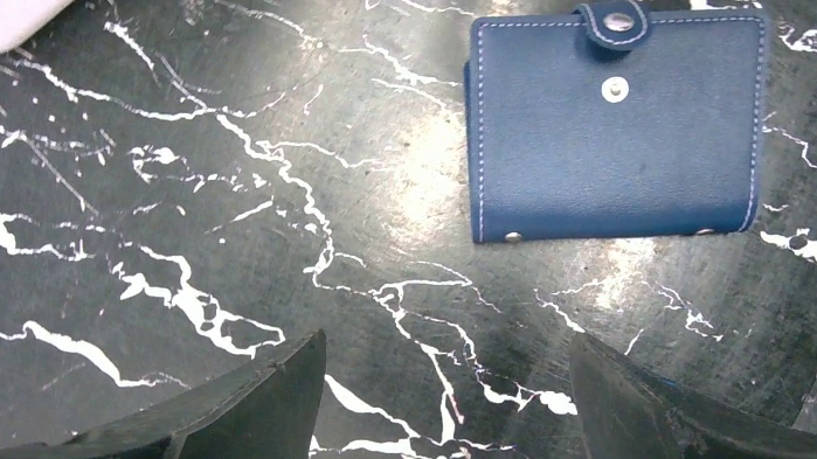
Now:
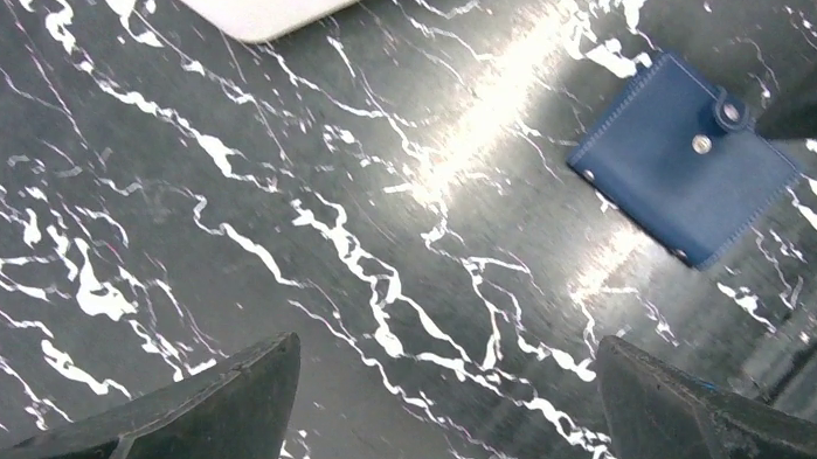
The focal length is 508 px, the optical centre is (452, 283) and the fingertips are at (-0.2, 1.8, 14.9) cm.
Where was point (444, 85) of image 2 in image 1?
[282, 47]
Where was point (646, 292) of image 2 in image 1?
[655, 272]
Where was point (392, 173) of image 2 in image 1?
[238, 191]
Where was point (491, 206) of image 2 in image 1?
[389, 201]
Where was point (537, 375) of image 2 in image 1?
[522, 434]
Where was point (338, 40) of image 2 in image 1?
[119, 22]
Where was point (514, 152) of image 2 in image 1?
[404, 115]
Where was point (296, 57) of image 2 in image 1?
[67, 62]
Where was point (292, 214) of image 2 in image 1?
[116, 285]
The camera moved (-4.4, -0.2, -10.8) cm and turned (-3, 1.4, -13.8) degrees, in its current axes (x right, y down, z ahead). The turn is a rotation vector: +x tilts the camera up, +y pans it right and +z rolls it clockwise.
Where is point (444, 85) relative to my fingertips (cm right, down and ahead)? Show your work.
In image 1: (282, 47)
Lens distortion: small
With the camera's turn undone = (282, 47) rotated by (3, -1.4, 13.8) degrees = (330, -25)
Shift in x = 330 - 444 = -114 px
Pixels from centre = 330 - 452 = -122 px
Depth = (focal length * move right - pixels from centre * move ahead) / shift = (508 * (-4.4) - (-122) * (-10.8)) / (-114) = (-2235.2 - 1317.6) / (-114) = -3552.8 / (-114) = 31.2 cm
Right of the camera = (x - centre x) * depth / focal length = (444 - 452) * 31.2 / 508 = -0.5 cm
Down from the camera = (y - centre y) * depth / focal length = (85 - 283) * 31.2 / 508 = -12.2 cm
From the fingertips = (right, down, depth) - fingertips = (-0.5, -12.2, 31.2) - (-0.2, 1.8, 14.9) = (-0.3, -14.0, 16.3) cm
Would the fingertips close on that exact spot? no
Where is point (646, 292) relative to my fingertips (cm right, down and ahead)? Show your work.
In image 1: (655, 272)
Lens distortion: small
With the camera's turn undone = (655, 272) rotated by (3, -1.4, 13.8) degrees = (641, 293)
Shift in x = 641 - 646 = -5 px, too small to triangulate
Depth by eye ~ 31.3 cm
Right of the camera ~ 12.1 cm
Down from the camera ~ 0.5 cm
From the fingertips = (right, down, depth) - fingertips = (12.1, 0.5, 31.3) - (-0.2, 1.8, 14.9) = (12.3, -1.3, 16.4) cm
Would the fingertips close on that exact spot? no
